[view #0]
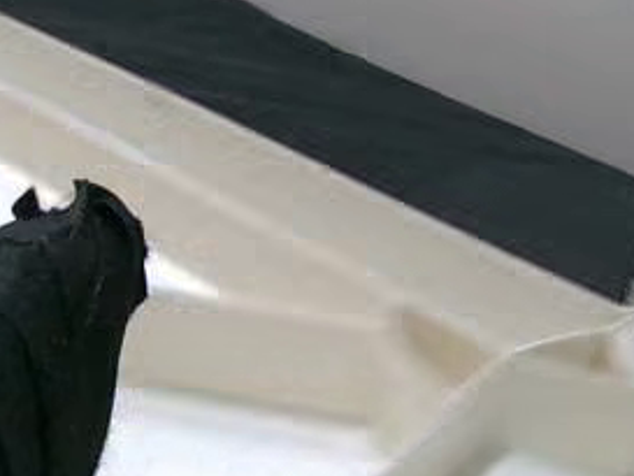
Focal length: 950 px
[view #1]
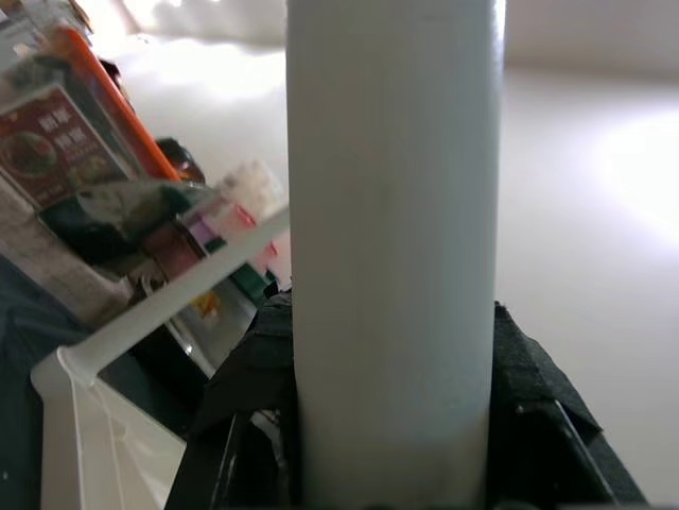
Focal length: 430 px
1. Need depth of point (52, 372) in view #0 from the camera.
From where the picture was taken, point (52, 372) in view #0 is about 7.9 centimetres away.
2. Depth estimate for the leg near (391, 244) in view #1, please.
From where the picture was taken, the leg near (391, 244) in view #1 is about 5.6 centimetres away.
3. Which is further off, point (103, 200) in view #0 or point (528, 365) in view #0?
Given point (103, 200) in view #0 and point (528, 365) in view #0, the farther one from the lens is point (528, 365) in view #0.
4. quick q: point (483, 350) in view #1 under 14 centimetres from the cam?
Yes.
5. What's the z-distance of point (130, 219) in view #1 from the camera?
From where the picture was taken, point (130, 219) in view #1 is about 102.2 centimetres away.
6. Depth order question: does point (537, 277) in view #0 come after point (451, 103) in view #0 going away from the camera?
No.
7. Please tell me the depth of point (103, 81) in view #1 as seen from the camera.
The depth of point (103, 81) in view #1 is 86.6 centimetres.
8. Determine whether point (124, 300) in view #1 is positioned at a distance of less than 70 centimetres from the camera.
No.
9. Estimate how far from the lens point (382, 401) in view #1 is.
Point (382, 401) in view #1 sits 5.7 centimetres from the camera.
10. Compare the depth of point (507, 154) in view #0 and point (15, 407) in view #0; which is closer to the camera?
Between point (15, 407) in view #0 and point (507, 154) in view #0, the nearer to the camera turns out to be point (15, 407) in view #0.
